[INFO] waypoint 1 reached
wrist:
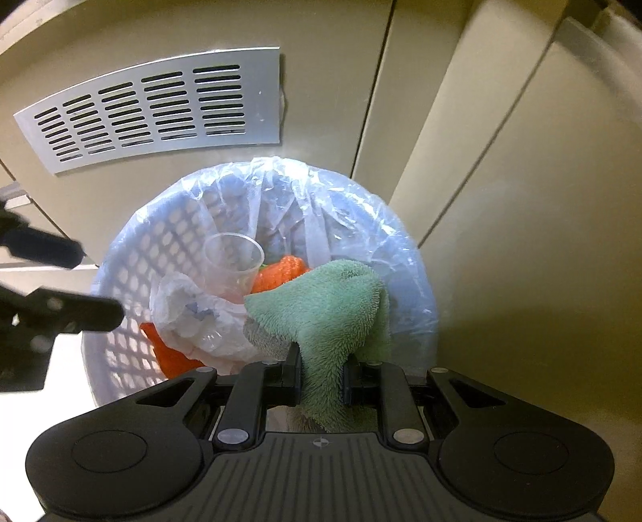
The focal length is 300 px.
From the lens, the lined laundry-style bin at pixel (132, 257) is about 7.1 in away.
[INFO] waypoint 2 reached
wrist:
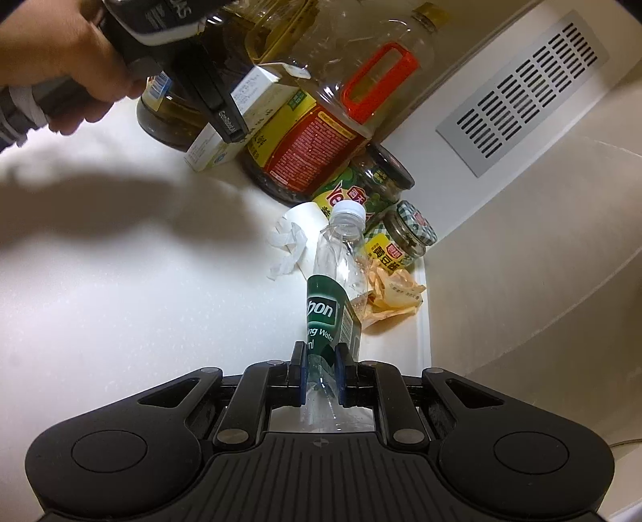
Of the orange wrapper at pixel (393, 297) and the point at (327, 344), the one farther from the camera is the orange wrapper at pixel (393, 297).
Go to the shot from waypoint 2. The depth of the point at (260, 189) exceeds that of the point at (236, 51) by 4.5 in.
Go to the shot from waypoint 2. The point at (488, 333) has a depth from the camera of 7.8 in.
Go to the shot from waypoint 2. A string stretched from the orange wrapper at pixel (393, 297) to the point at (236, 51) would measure 10.6 in.
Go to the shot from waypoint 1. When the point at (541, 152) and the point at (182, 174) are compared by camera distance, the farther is the point at (182, 174).
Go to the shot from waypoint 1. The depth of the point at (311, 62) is 5.5 in.
